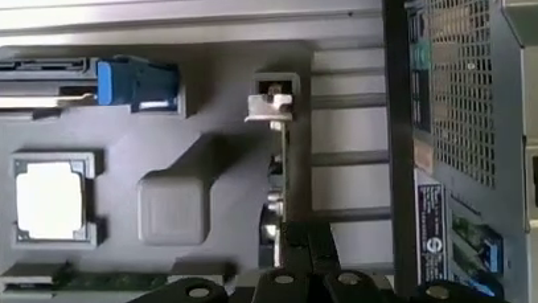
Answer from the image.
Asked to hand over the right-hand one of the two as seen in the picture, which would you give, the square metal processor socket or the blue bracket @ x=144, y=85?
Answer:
the blue bracket
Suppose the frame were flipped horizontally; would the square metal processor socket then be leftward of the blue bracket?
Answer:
no
